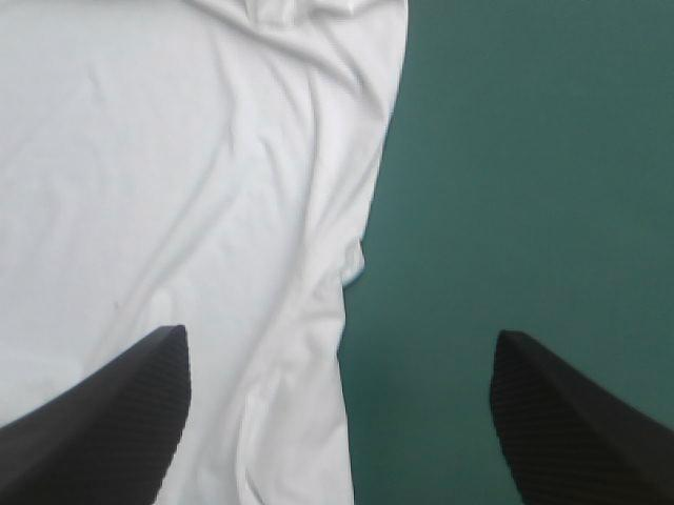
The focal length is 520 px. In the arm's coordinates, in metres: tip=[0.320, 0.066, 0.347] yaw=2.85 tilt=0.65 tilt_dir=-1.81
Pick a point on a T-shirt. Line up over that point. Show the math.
T-shirt: pixel (169, 200)
Where the gripper would land: (348, 374)
Error right in the image ≈ -0.143 m
Error up in the image ≈ 0.129 m
Image right, in the arm's axes = (cos(yaw), sin(yaw)) = (cos(2.85), sin(2.85)) = (-0.958, 0.287)
Image up, in the arm's axes = (-sin(yaw), cos(yaw)) = (-0.287, -0.958)
Move = error right × image right + error up × image up = -0.143 × (-0.958, 0.287) + 0.129 × (-0.287, -0.958) = (0.100, -0.165) m
New position = tip + move = (0.320, 0.066) + (0.100, -0.165) = (0.420, -0.099) m
Distance to move = √(0.100² + (-0.165)²) = 0.193 m
Lined up before moving (within 0.02 m)? 0.193 ≥ 0.02, so no
